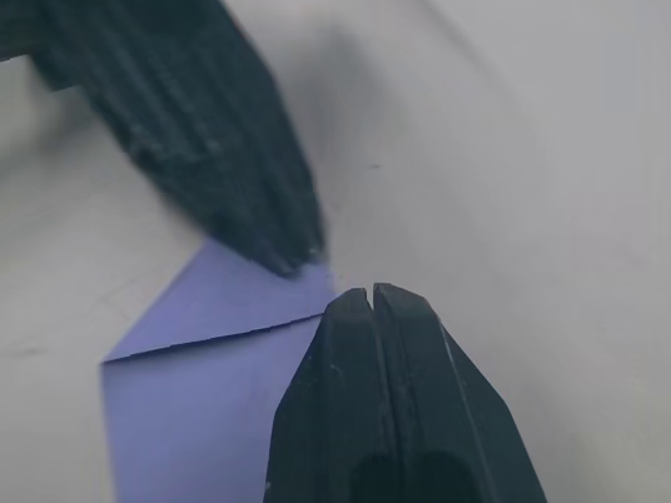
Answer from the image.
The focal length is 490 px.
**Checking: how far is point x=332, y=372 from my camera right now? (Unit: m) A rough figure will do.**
0.07 m.

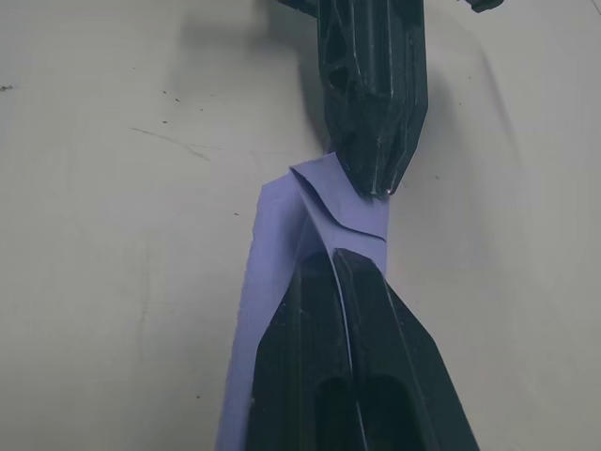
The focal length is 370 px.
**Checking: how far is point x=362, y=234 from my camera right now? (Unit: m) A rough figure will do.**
0.11 m.

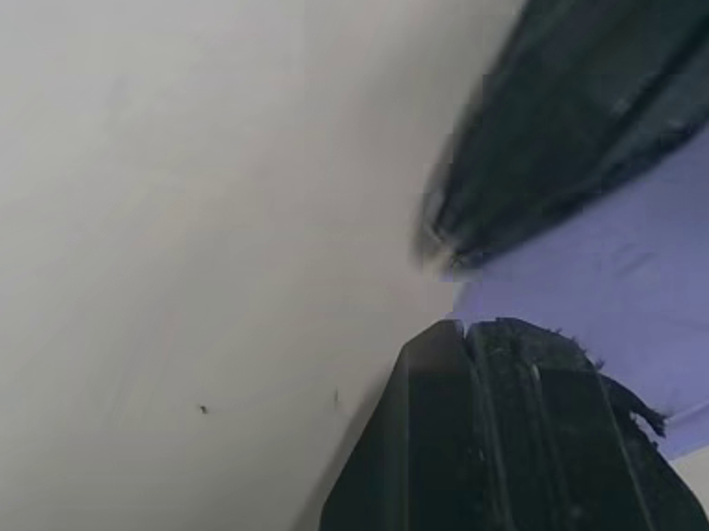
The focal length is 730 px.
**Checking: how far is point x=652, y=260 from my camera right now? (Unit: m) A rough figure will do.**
0.10 m.

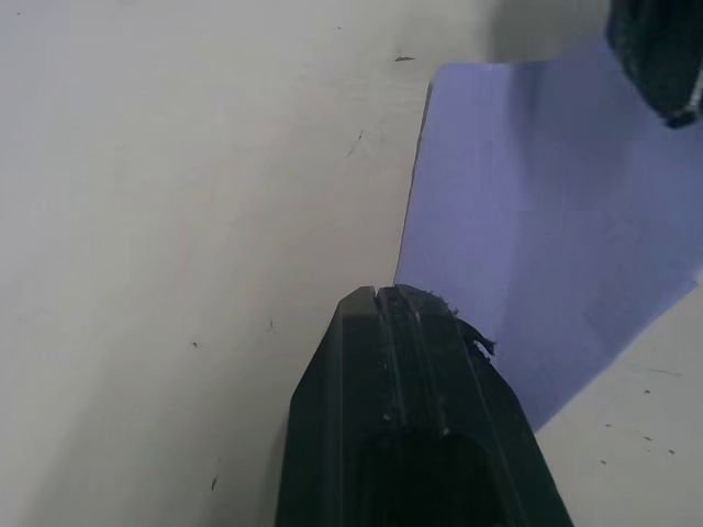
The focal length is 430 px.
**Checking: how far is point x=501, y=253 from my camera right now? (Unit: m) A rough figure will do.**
0.10 m.

